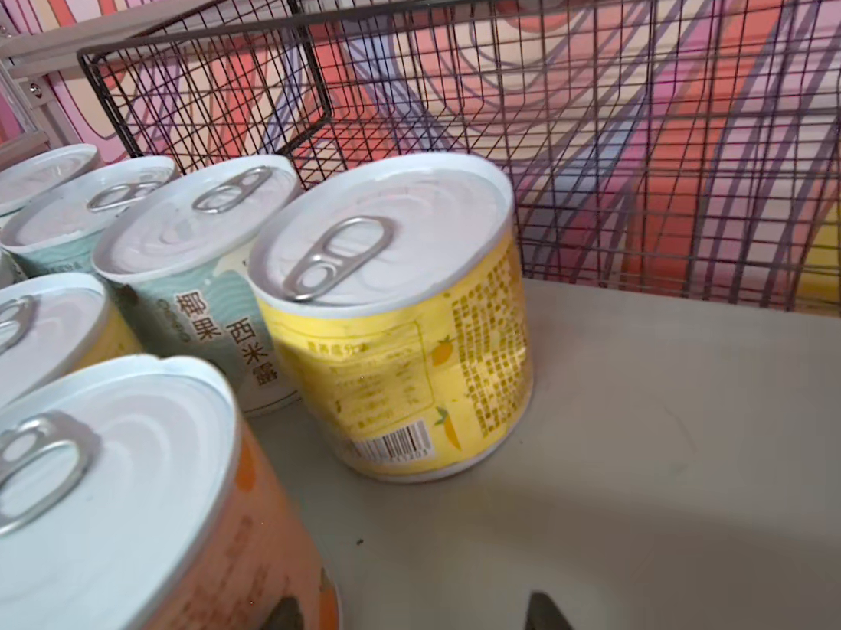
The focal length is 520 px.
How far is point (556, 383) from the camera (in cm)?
16.5
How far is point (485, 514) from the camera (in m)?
0.14
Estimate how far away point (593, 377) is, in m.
0.16
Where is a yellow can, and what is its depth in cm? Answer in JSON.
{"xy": [384, 266], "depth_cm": 12.8}
